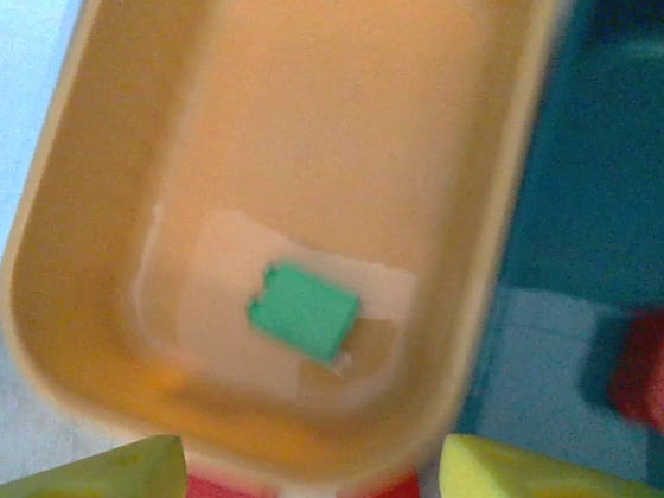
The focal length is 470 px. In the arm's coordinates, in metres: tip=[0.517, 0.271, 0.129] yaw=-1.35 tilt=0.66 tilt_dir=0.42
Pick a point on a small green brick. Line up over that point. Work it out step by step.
Small green brick: pixel (304, 310)
Where the gripper would land: (349, 412)
Error right in the picture ≈ -0.017 m
Error up in the picture ≈ 0.043 m
Picture right, in the arm's axes = (cos(yaw), sin(yaw)) = (cos(-1.35), sin(-1.35)) = (0.219, -0.976)
Picture up, in the arm's axes = (-sin(yaw), cos(yaw)) = (0.976, 0.219)
Move = error right · picture right + error up · picture up = -0.017 · (0.219, -0.976) + 0.043 · (0.976, 0.219) = (0.038, 0.026) m
New position = tip + move = (0.517, 0.271) + (0.038, 0.026) = (0.555, 0.297) m
Length of the move = √(0.038² + 0.026²) = 0.046 m
Lined up before moving (within 0.02 m)? 0.046 ≥ 0.02, so no
